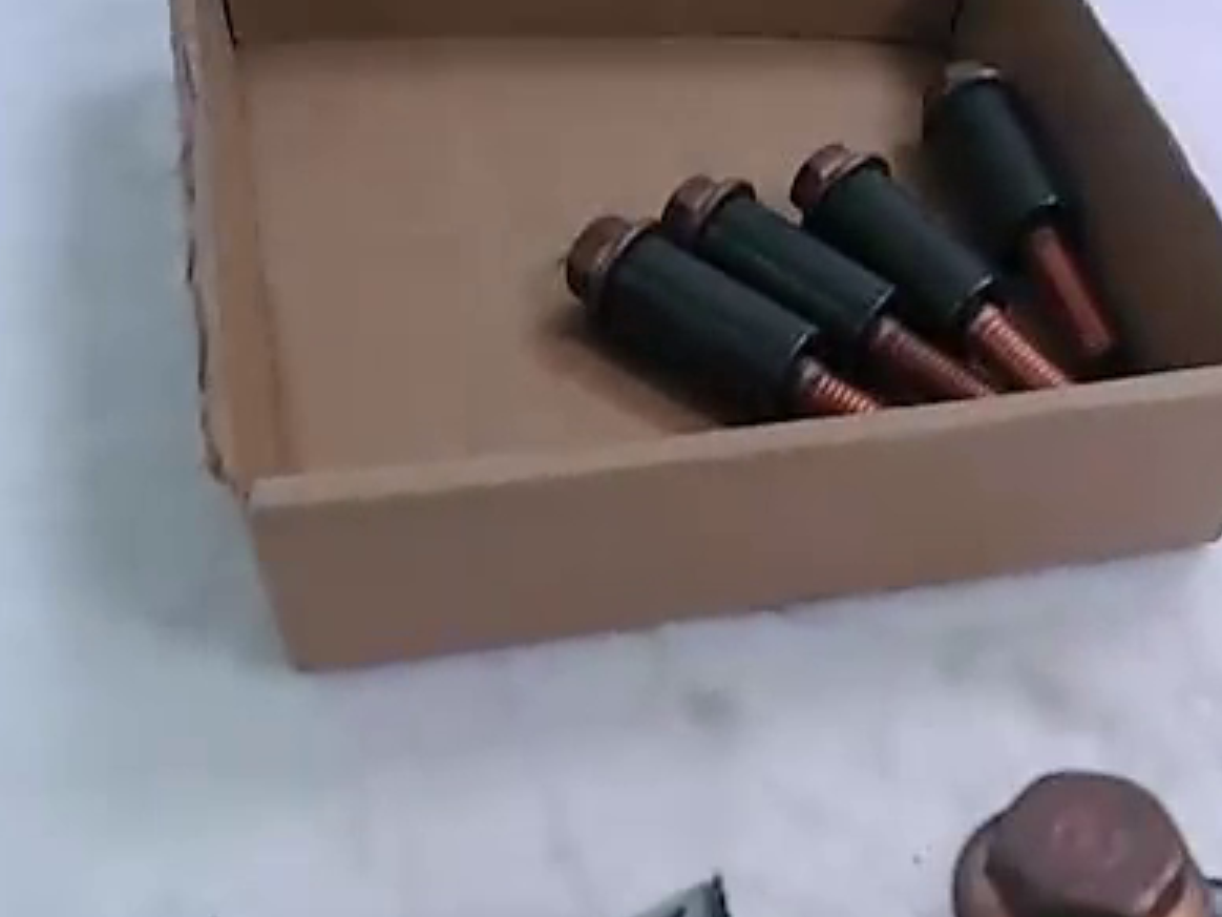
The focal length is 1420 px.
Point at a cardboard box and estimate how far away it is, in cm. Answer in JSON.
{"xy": [439, 70], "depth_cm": 27.8}
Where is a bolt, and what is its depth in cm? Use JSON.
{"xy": [858, 209], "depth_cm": 25.1}
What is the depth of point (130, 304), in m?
0.24
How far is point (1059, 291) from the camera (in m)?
0.26
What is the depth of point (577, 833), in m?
0.20
